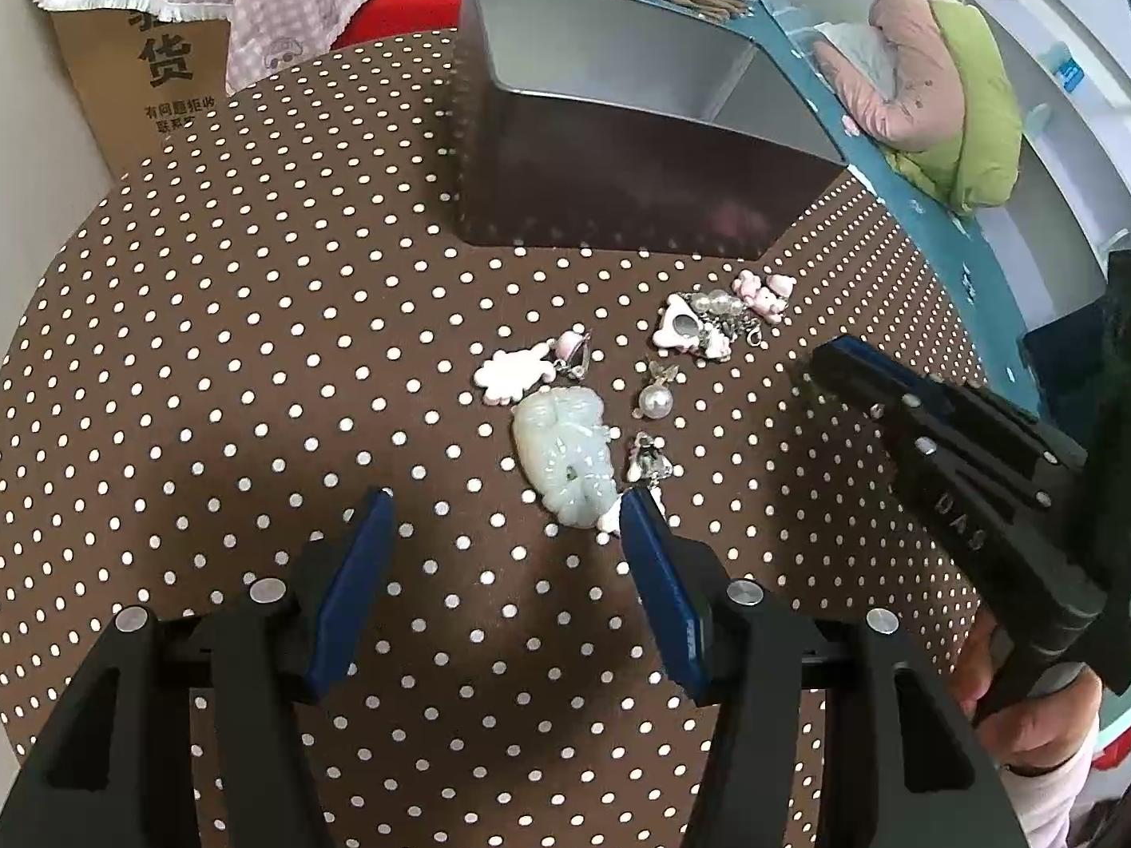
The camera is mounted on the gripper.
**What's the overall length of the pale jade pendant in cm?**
4.4 centimetres.

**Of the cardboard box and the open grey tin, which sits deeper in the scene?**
The cardboard box.

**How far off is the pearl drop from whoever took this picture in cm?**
15.9 centimetres.

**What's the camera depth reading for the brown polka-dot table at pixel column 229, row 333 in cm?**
14.5 centimetres.

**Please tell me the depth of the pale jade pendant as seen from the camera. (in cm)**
14.4 centimetres.

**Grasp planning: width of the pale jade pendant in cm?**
2.8 centimetres.

